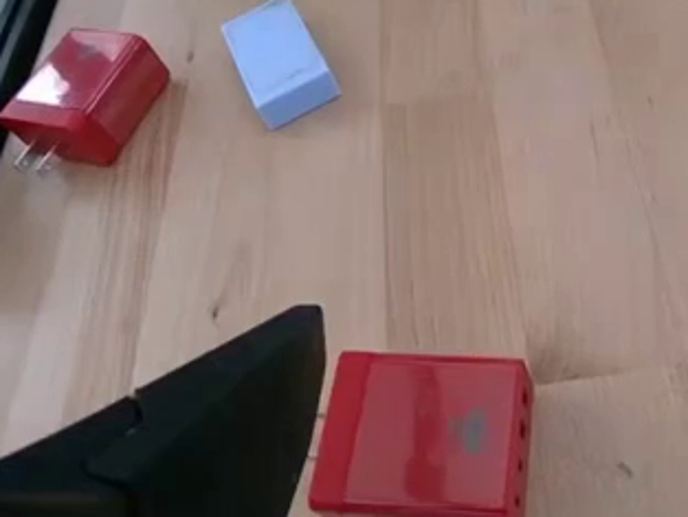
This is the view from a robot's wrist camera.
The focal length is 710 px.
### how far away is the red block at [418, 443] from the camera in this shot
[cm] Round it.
Around 19 centimeters.

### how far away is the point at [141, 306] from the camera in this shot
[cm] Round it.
Around 29 centimeters.

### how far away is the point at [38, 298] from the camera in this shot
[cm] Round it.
Around 31 centimeters.

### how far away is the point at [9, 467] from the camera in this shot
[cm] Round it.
Around 7 centimeters.

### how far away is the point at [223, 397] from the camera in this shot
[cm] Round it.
Around 8 centimeters.

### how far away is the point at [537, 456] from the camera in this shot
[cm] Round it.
Around 21 centimeters.

